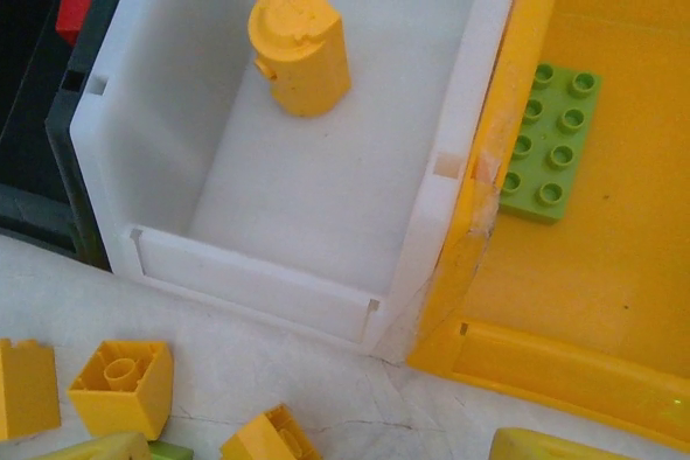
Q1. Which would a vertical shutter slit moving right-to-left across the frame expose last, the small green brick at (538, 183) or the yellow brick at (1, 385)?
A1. the yellow brick

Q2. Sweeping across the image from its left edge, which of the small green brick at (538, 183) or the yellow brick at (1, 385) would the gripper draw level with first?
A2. the yellow brick

